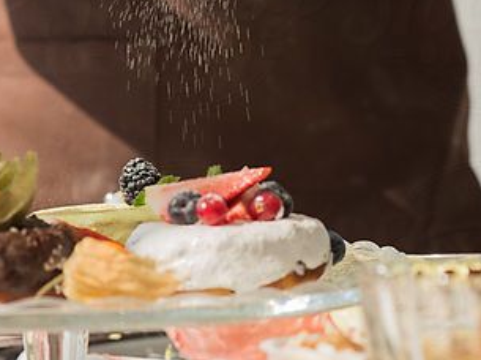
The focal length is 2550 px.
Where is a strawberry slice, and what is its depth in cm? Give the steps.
Pixel: (208, 187)
Edges: (147, 199), (270, 174)
Size in pixels = sqrt((270 - 147)**2 + (199 - 174)**2) = 126 px
Real size ~ 5.3 cm
Depth = focal length * real size / size in pixels = 2550 * 5.3 / 126 = 107.3 cm
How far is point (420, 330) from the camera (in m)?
0.852
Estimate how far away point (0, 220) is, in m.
1.010
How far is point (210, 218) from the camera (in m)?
1.045
